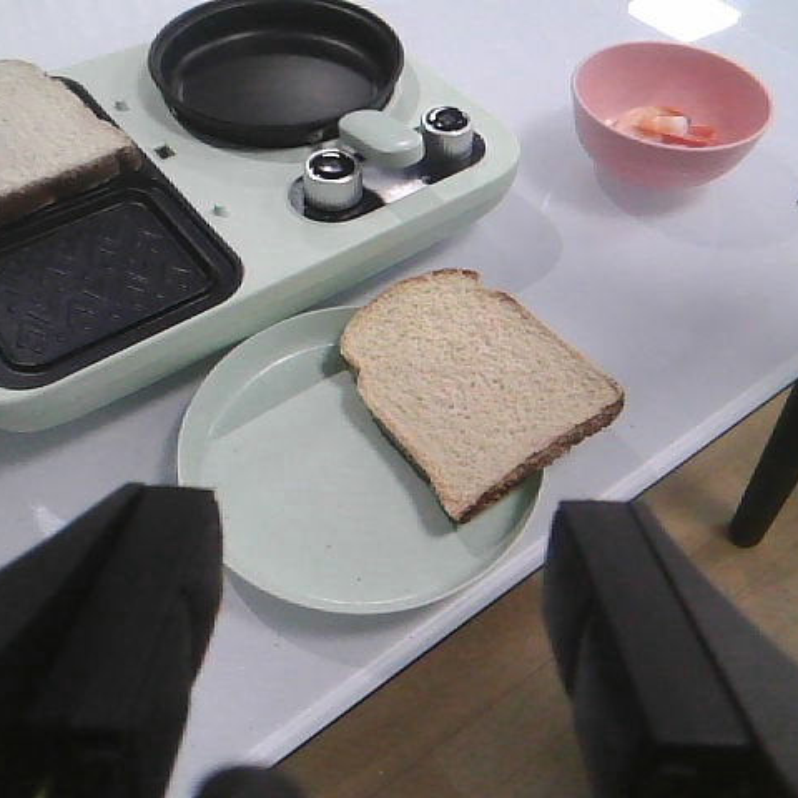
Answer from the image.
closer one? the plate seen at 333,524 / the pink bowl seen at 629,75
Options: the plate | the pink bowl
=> the plate
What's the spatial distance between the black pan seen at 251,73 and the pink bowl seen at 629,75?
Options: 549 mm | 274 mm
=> 274 mm
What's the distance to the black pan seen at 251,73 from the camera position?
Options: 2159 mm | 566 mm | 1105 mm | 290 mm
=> 566 mm
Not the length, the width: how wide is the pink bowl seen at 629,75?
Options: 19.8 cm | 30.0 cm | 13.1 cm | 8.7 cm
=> 13.1 cm
